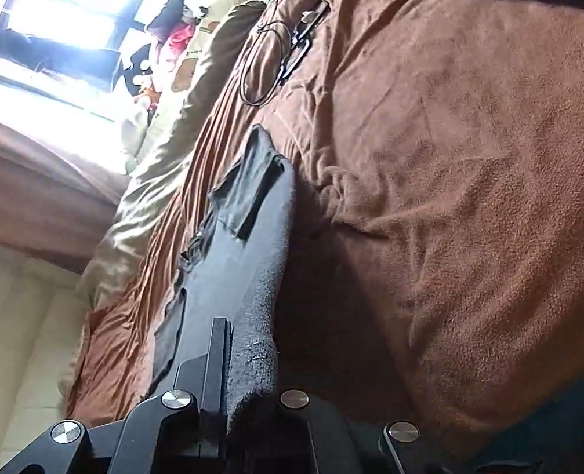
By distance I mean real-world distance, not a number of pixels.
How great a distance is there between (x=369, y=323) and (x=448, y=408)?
10.0 centimetres

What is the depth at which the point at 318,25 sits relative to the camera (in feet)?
2.038

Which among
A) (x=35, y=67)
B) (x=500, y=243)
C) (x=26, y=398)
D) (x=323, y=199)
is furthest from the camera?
(x=35, y=67)

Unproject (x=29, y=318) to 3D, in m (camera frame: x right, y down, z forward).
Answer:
(-1.321, 0.421, 1.485)

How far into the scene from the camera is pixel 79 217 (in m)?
1.712

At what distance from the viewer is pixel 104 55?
170.3 centimetres

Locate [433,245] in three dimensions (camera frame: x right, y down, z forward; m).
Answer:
(0.105, 0.006, 0.257)

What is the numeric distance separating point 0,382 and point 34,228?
90.5cm

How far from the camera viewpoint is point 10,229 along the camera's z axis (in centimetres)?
160.6

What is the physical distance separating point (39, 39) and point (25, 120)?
50.2cm

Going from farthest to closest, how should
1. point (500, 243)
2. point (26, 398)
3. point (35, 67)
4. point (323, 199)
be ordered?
point (35, 67), point (26, 398), point (323, 199), point (500, 243)

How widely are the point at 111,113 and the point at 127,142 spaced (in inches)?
33.39

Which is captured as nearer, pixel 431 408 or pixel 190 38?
pixel 431 408

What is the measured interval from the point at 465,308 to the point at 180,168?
1293 millimetres

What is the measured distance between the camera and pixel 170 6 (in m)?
1.617

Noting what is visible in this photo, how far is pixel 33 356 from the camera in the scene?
1.299 meters

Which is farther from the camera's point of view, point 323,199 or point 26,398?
point 26,398

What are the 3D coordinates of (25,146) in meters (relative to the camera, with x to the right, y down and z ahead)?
(-1.260, -0.450, 1.381)

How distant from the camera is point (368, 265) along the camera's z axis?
31.2cm

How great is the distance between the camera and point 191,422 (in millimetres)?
78

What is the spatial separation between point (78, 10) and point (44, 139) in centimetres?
89.6

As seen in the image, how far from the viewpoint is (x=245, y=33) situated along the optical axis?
117.1 cm
